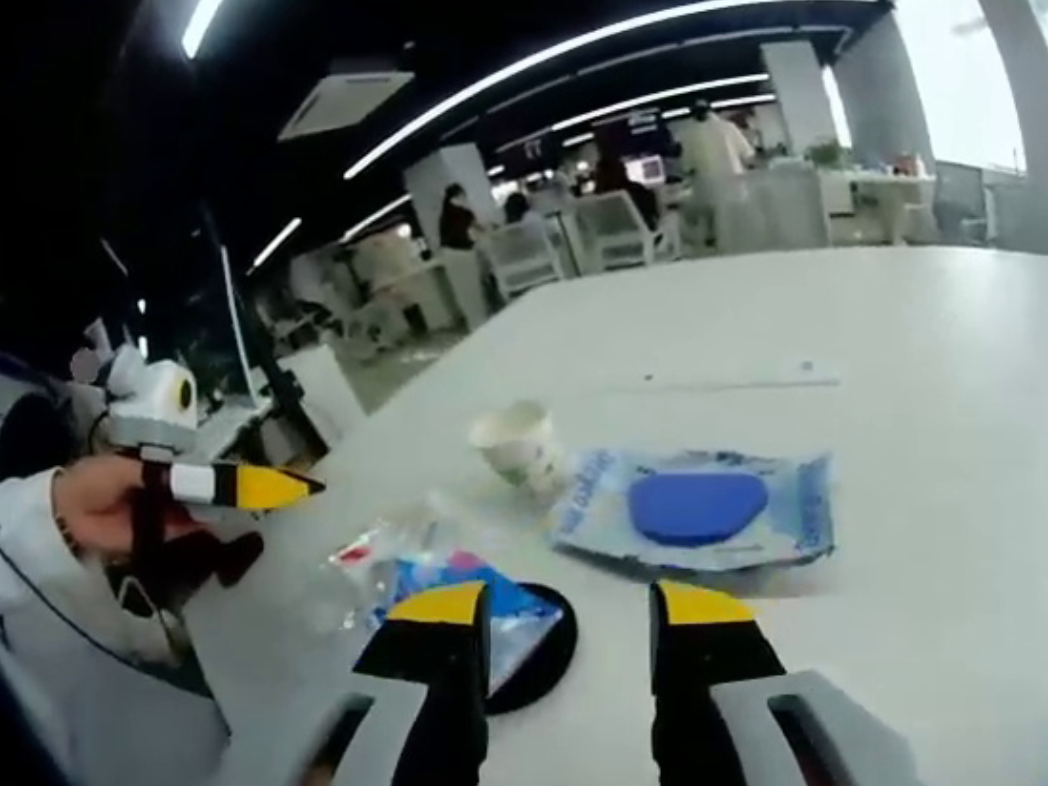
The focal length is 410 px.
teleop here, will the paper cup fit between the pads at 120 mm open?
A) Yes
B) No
A)
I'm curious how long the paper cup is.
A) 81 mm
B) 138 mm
A)
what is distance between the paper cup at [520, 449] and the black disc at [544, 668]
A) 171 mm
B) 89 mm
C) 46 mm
A)
